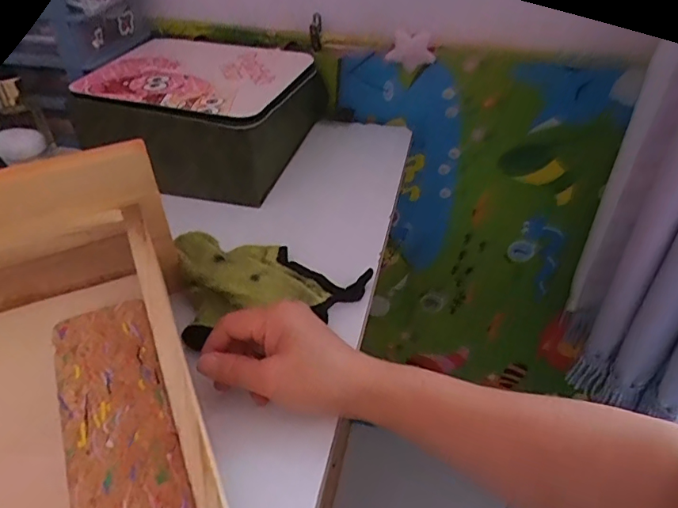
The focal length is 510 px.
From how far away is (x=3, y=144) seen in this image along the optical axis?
0.593m

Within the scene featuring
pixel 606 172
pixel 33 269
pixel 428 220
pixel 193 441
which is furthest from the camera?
pixel 606 172

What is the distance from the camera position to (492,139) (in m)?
0.740

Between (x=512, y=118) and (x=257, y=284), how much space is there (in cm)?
42.3

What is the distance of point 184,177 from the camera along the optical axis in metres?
0.553

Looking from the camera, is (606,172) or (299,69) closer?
(299,69)

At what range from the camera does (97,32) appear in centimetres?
57.1

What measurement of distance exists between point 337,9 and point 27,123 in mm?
430

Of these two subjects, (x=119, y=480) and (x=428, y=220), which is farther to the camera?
(x=428, y=220)

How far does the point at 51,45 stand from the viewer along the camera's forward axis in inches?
22.33

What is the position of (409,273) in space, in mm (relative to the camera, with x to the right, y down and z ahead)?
(117, 33, 858)

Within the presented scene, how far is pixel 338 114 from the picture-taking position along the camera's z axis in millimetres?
696

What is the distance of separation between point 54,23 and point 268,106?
26.7 cm

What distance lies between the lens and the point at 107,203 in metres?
0.349

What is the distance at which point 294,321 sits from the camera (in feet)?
1.113

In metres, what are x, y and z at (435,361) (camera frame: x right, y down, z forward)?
(0.185, 0.206, 0.983)

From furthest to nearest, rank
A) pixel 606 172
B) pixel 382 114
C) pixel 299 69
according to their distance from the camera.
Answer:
pixel 606 172 > pixel 382 114 > pixel 299 69

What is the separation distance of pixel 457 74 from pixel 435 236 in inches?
9.98

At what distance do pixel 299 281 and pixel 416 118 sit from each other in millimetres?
342

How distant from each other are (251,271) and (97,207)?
12.4cm

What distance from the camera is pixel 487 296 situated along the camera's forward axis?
2.742ft

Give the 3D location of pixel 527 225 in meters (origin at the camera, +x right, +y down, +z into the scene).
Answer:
(0.277, -0.042, 0.750)

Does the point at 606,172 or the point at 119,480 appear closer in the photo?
the point at 119,480
